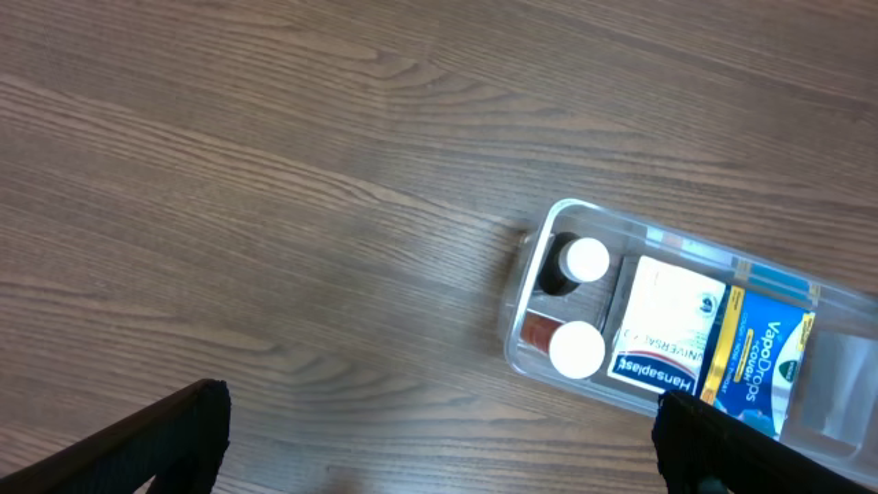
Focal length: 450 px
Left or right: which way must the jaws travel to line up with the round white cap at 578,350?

Right, that's it.

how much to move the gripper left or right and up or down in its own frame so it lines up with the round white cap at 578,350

It's 8.4cm to the right and 10.3cm down in the gripper's frame.

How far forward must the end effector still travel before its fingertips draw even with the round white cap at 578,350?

That'd be 14.5cm.

